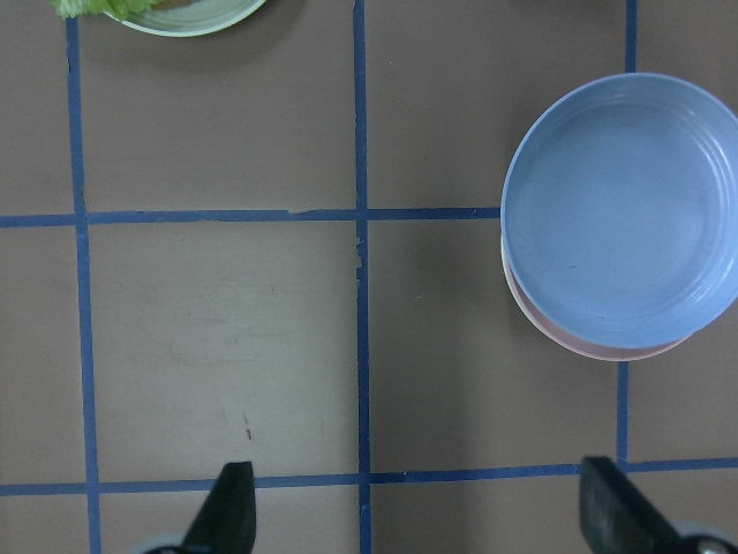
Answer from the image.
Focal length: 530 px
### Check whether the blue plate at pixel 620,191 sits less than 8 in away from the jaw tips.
No.

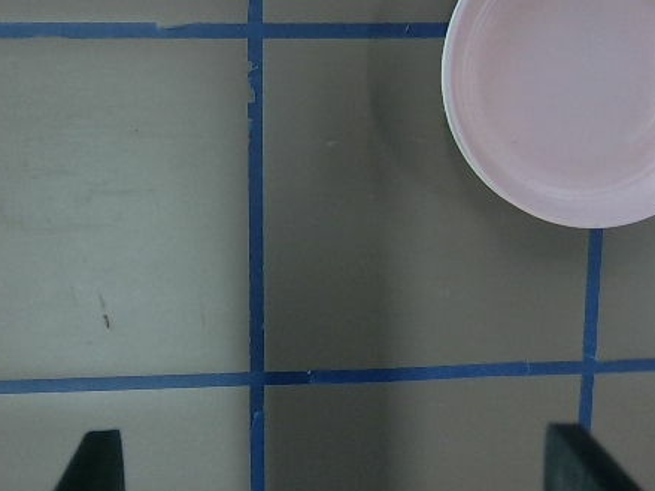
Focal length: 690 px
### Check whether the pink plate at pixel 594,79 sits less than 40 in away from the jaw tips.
Yes.

